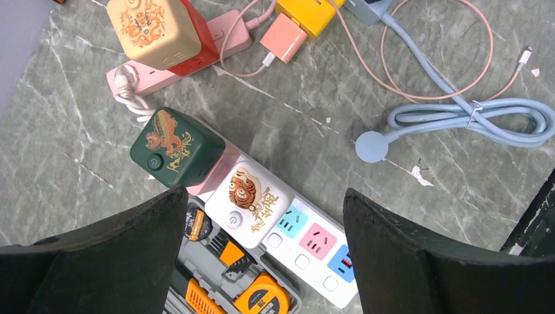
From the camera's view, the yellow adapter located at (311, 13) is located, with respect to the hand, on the right.
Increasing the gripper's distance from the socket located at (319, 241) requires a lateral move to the left.
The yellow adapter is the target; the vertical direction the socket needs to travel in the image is up.
